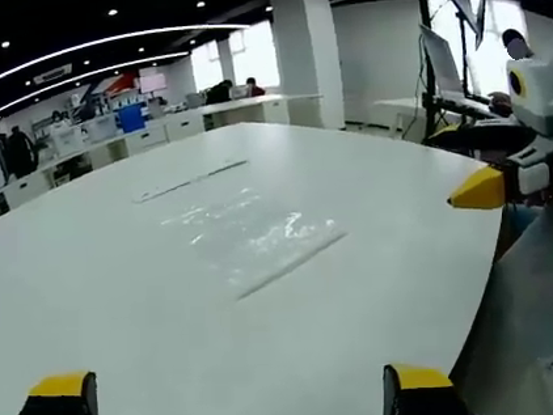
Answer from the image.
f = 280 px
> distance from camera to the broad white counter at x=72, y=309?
24.7 cm
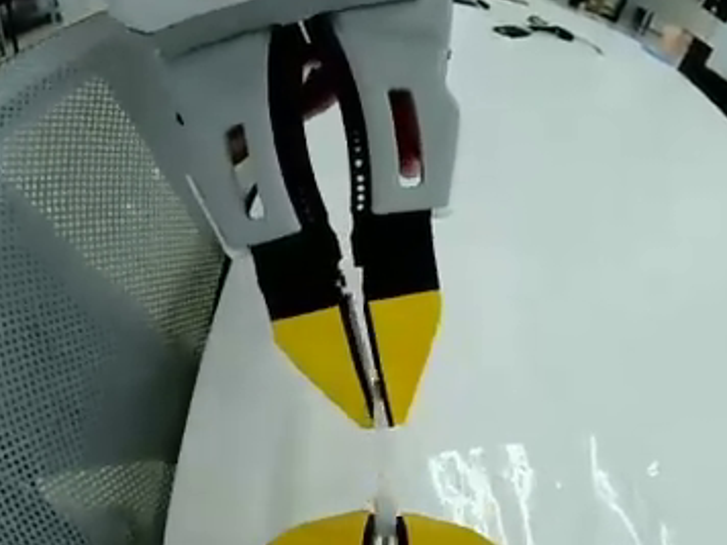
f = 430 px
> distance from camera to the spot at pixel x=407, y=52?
9.1 cm
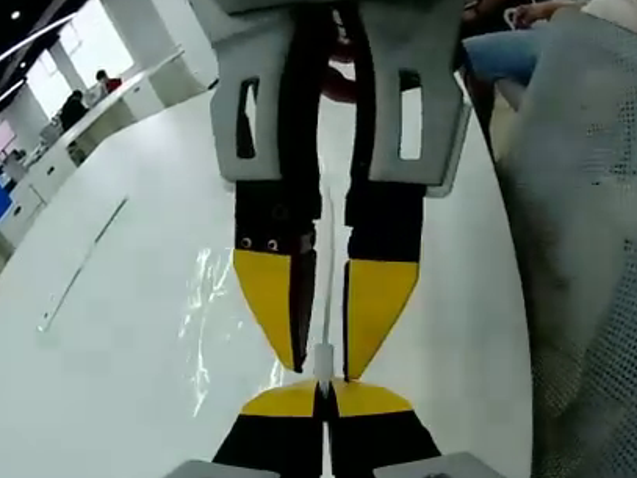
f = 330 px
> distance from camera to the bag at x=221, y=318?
27.6 cm
